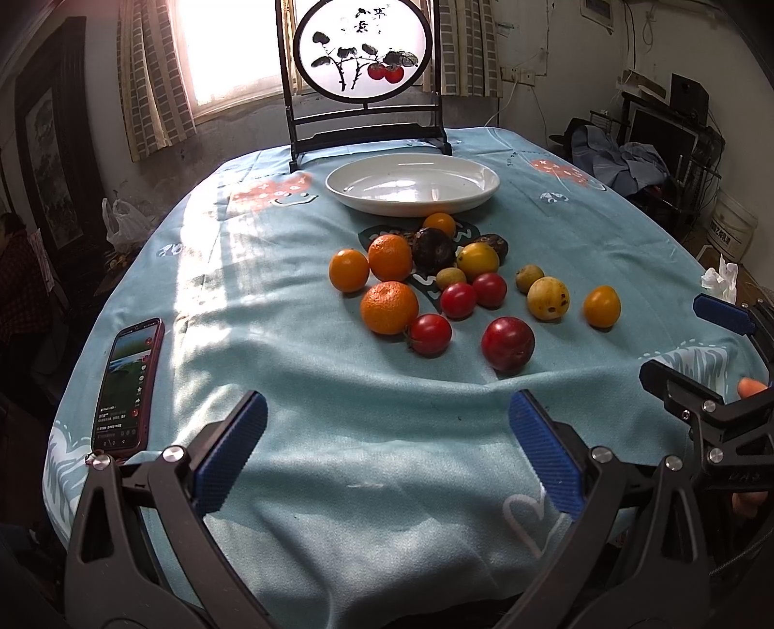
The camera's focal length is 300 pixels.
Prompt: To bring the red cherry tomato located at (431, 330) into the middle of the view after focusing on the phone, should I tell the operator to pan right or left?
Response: right

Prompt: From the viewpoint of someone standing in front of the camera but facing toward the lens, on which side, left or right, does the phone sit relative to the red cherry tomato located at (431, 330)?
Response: right

